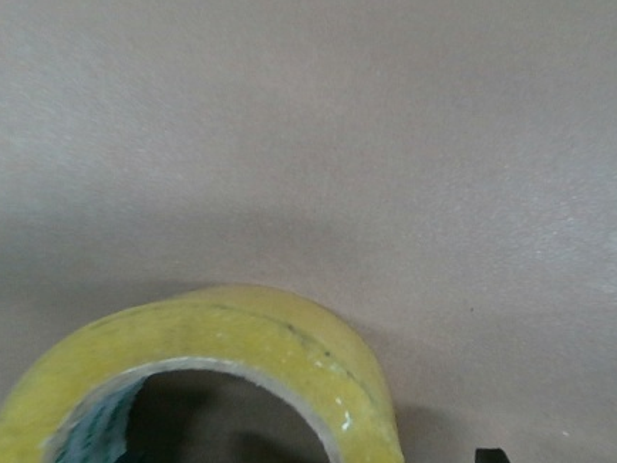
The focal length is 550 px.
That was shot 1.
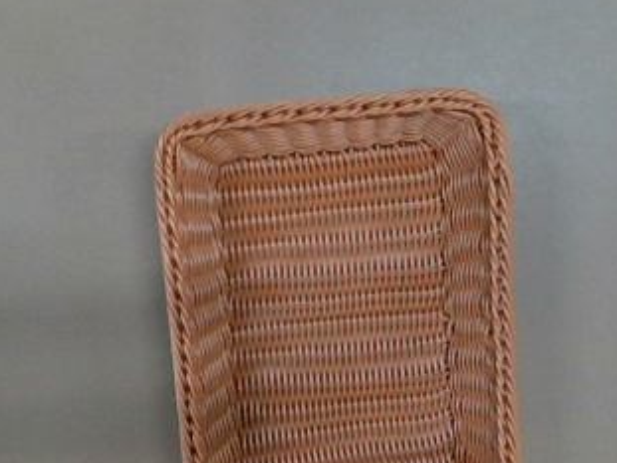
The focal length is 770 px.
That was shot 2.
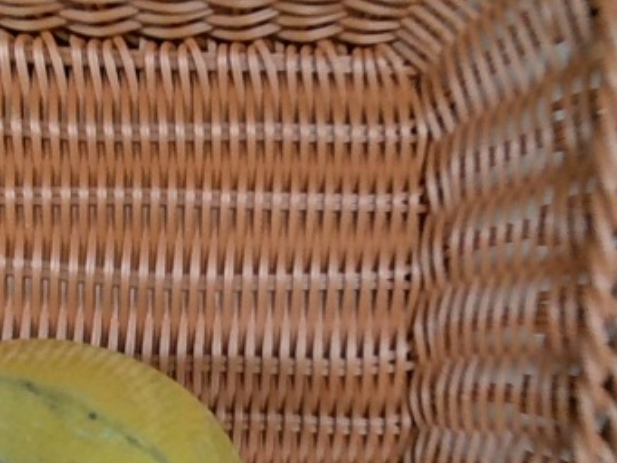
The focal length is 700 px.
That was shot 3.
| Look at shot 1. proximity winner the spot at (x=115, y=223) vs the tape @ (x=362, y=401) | The tape @ (x=362, y=401). |
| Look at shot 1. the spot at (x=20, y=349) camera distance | 0.19 m. |
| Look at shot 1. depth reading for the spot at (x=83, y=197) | 0.18 m. |
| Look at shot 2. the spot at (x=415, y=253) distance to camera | 0.59 m. |
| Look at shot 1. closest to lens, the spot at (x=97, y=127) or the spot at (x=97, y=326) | The spot at (x=97, y=326). |
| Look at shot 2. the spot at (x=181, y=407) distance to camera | 0.55 m. |
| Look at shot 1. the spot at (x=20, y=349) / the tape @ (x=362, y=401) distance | 0.12 m. |
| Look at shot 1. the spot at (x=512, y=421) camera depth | 0.17 m. |
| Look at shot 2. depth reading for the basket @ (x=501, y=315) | 0.53 m. |
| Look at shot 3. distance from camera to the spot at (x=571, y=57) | 0.17 m. |
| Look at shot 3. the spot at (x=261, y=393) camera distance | 0.21 m. |
